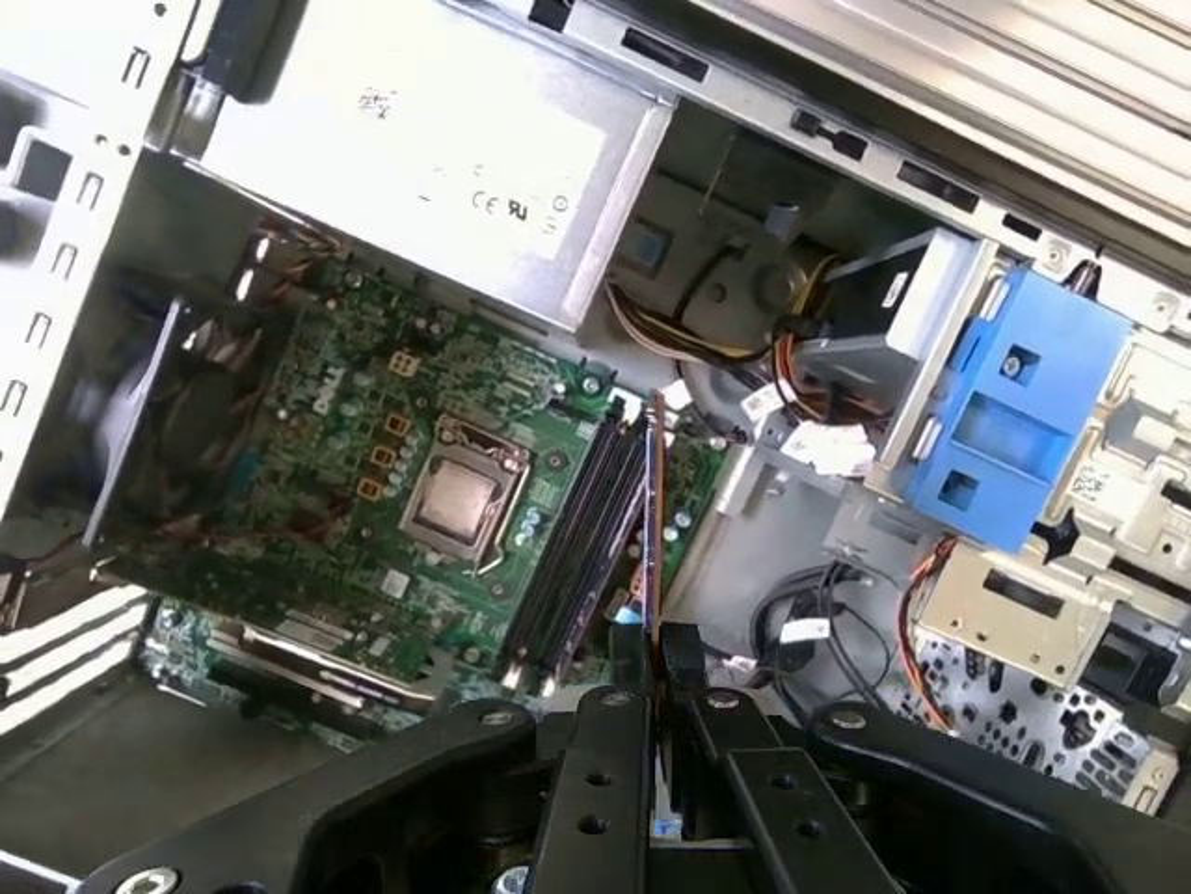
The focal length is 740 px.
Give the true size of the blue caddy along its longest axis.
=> Approximately 8.1cm.
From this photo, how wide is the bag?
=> No bag in view, so I can't say.
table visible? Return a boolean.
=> False
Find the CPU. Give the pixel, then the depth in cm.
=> x=456, y=500, 38.0cm
